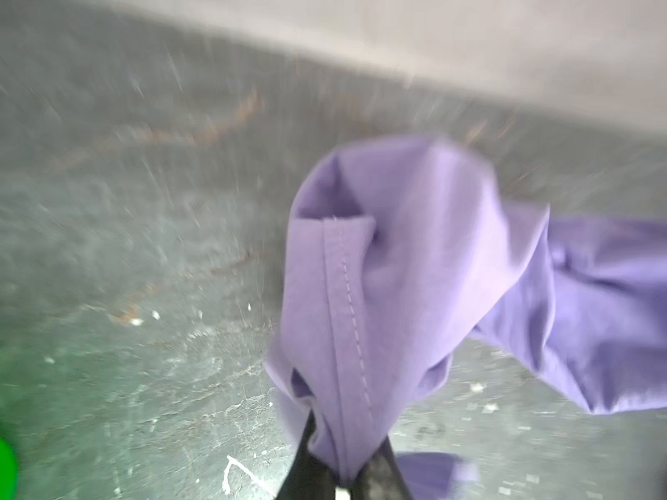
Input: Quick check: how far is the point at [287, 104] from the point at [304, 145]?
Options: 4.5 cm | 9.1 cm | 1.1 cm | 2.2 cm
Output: 4.5 cm
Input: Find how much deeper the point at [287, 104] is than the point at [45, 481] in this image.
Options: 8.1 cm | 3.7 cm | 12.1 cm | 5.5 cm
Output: 8.1 cm
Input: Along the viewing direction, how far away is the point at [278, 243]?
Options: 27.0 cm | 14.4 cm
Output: 27.0 cm
